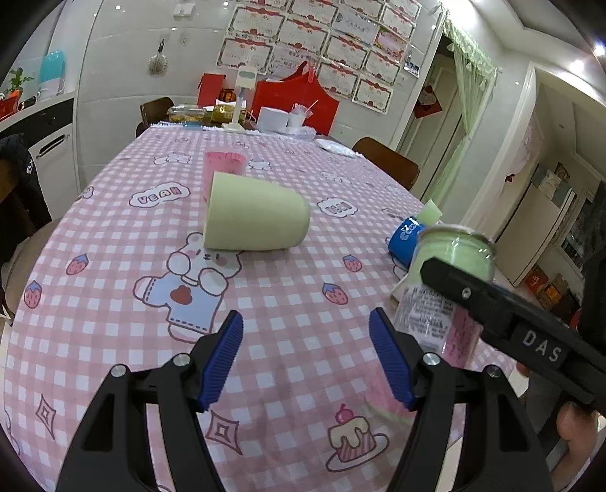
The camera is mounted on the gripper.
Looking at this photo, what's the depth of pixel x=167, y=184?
31.2 centimetres

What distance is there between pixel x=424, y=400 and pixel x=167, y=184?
39.3 centimetres

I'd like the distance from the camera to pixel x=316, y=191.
44.7 centimetres

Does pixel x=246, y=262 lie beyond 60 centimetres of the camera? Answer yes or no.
No

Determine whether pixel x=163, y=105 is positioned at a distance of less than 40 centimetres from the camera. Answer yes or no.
No

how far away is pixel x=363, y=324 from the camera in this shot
22.3 centimetres

